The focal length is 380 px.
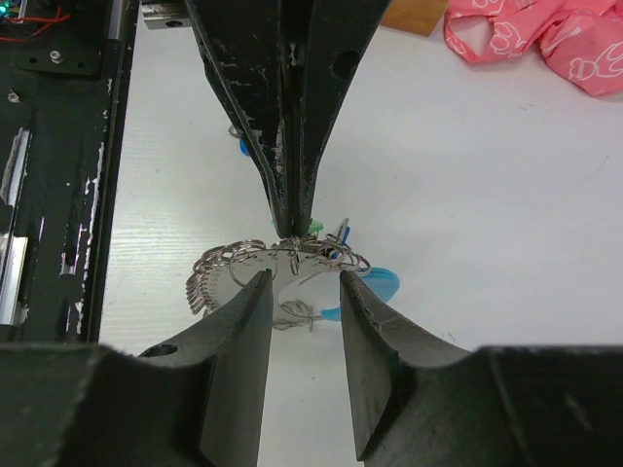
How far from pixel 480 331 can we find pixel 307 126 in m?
0.320

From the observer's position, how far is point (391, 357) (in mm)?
68

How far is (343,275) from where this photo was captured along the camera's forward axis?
140 mm

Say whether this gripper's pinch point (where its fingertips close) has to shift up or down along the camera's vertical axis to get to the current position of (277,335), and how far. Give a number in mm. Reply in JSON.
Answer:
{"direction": "down", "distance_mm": 69}

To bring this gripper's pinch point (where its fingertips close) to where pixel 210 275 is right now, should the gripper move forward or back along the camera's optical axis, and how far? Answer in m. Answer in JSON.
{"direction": "forward", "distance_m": 0.042}

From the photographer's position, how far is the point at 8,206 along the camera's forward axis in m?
0.308

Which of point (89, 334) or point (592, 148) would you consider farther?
point (592, 148)

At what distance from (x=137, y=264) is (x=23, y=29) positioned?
0.814ft

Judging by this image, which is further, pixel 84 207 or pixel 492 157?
pixel 492 157

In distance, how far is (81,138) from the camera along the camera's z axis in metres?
0.338

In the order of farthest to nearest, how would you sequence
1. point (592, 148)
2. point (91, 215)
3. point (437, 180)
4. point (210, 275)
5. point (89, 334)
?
point (592, 148), point (437, 180), point (91, 215), point (89, 334), point (210, 275)

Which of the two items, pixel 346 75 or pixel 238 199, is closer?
pixel 346 75

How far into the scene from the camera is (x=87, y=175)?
13.01 inches

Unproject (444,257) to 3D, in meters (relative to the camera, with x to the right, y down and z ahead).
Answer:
(0.132, 0.023, 0.377)

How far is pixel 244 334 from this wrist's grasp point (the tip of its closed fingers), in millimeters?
63

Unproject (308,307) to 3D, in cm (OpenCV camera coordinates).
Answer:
(-0.3, 6.4, 33.5)

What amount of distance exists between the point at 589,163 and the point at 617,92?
0.130 meters

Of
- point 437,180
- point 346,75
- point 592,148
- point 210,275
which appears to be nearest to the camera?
point 346,75

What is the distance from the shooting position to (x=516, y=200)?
1.359 feet

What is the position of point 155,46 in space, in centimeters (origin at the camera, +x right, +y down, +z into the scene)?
(-15.9, -19.2, 38.4)

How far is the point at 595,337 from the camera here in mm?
383

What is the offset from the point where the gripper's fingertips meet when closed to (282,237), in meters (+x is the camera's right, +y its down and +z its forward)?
(-0.010, -0.016, 0.007)

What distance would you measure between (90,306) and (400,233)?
28.1cm

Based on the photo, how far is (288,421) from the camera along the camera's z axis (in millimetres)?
306

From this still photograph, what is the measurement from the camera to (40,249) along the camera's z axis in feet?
1.002

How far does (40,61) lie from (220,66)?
1.172 feet

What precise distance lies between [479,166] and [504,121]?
77mm
